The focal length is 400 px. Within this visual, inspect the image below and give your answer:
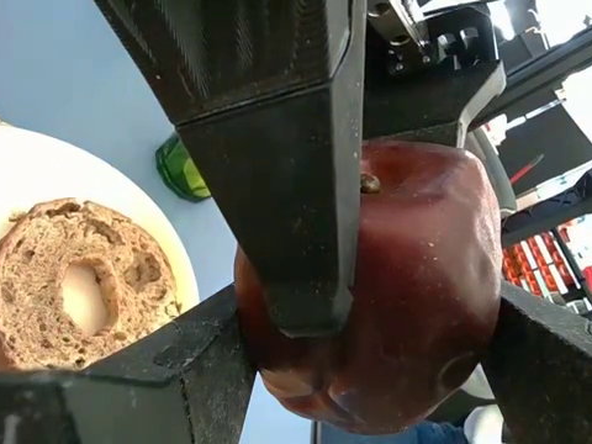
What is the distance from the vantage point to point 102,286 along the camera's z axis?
23.9 cm

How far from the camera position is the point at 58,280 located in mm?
216

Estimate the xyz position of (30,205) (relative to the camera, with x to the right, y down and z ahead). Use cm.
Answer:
(-14.8, -0.9, 23.7)

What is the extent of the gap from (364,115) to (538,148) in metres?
3.476

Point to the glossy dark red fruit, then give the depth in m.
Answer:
(410, 271), 0.069 m

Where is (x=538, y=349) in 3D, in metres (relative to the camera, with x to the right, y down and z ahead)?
(0.046, 0.024, 0.071)

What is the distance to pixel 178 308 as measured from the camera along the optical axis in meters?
0.257

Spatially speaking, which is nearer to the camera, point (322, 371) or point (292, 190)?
point (292, 190)

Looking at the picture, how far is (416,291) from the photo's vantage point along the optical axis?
0.070 m

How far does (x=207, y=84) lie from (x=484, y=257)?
5.7 centimetres

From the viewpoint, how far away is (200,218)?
1.216ft

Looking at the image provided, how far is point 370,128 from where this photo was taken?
14.6cm

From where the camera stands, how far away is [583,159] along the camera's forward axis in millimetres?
2759

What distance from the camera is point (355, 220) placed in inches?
2.56

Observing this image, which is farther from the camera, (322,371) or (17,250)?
(17,250)

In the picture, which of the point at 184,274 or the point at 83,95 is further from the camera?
the point at 83,95

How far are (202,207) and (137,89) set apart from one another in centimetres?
12.2
